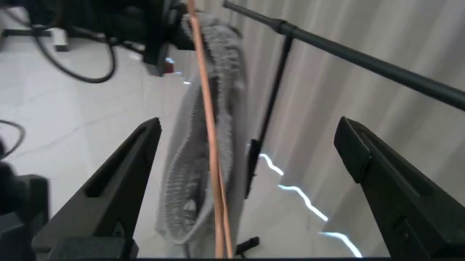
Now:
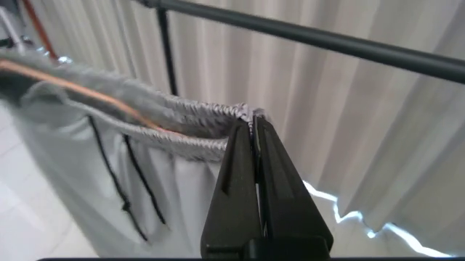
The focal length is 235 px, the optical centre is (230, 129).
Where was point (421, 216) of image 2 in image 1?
out of view
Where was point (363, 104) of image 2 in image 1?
[457, 186]
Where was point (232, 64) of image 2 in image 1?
[318, 103]
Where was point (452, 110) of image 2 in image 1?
out of view
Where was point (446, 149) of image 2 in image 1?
out of view
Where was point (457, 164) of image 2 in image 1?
out of view
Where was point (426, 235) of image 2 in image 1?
out of view
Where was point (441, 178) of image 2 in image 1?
out of view
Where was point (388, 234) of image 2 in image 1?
out of view
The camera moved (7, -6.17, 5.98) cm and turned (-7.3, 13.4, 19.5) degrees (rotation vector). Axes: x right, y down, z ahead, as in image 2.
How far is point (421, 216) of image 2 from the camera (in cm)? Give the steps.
Match in image 1: out of view, so can't triangulate
Depth by eye ≈ 105.6 cm
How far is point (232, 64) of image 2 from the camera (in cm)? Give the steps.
Match in image 1: (318, 103)
Lens distortion: small
Corrected for the turn = (318, 103) rotated by (7.3, -13.4, -19.5) degrees = (244, 56)
Disparity in x = 244 - 232 = 12 px
Pixels from centre = 244 - 230 = 14 px
Depth = (focal length * move right - pixels from centre * move ahead) / disparity = (235 * 7 - 14 * 5.98) / 12 = (1645 - 83.72) / 12 = 1561.28 / 12 = 130.1 cm
